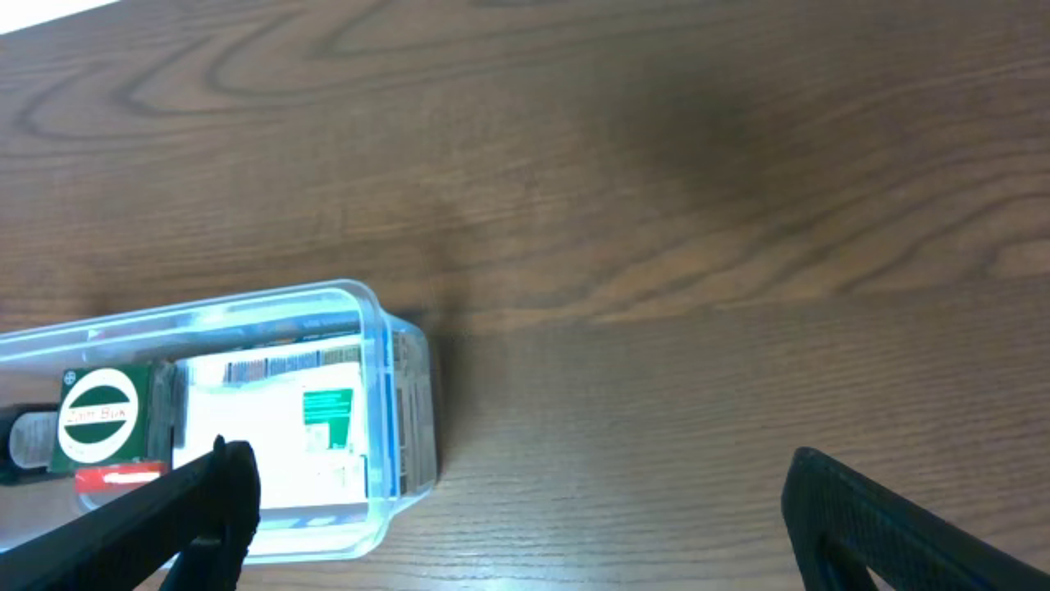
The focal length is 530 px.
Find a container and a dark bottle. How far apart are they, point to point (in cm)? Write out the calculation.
Container: pixel (333, 531), depth ≈ 28.0 cm
Dark bottle: pixel (27, 419), depth ≈ 34.5 cm
Offset in the image plane ≈ 22.8 cm
Depth offset = 34.5 − 28.0 = 6.5 cm
Straight-line distance = √(offset in the image plane² + depth offset²) = √(22.8² + 6.5²) = 23.7 cm
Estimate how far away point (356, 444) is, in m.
0.296
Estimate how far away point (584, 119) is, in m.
0.362
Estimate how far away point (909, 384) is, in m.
0.289
